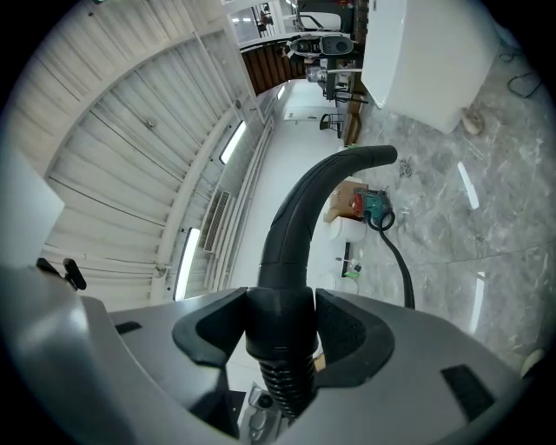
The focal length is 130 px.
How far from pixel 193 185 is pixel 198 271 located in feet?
5.478

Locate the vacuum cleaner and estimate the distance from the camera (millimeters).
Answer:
(373,208), 1365 millimeters

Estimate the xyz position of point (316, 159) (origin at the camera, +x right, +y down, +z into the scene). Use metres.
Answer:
(1.003, -1.767, 3.319)

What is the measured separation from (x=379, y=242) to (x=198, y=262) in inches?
120.12

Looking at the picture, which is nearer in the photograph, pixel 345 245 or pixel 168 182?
pixel 168 182

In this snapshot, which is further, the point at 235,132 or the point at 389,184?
the point at 235,132

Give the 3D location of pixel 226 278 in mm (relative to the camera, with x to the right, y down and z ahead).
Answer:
(-1231, 1254, 2765)

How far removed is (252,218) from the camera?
3170 mm

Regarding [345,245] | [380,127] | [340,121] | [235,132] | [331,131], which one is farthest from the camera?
[331,131]

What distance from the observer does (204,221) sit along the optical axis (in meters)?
2.094

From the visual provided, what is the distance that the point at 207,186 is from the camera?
89.01 inches

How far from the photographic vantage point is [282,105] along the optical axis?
440.1 centimetres

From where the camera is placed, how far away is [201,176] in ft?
6.812

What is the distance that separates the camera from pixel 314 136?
11.795 feet

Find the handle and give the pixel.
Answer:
(295, 235)

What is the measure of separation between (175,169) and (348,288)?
10.484ft

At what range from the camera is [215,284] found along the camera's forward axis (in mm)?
2378

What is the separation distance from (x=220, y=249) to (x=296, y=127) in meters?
4.396

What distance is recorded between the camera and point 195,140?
1744 millimetres
